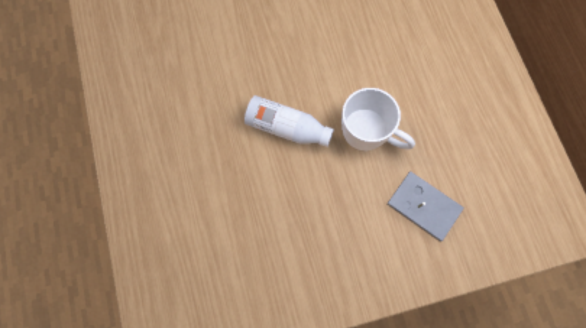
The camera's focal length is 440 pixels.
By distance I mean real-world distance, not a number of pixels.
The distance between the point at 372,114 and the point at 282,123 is 15.4 cm.
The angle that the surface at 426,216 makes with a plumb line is 89 deg.
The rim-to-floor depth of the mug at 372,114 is 6.6 cm.
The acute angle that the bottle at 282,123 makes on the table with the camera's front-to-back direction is 65 deg.
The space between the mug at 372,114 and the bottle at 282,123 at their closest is 1.4 cm.
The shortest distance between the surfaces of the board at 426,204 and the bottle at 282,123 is 12.5 cm.
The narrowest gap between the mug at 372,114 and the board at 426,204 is 3.4 cm.
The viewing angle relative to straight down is 15 deg.
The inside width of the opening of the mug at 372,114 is 7.9 cm.
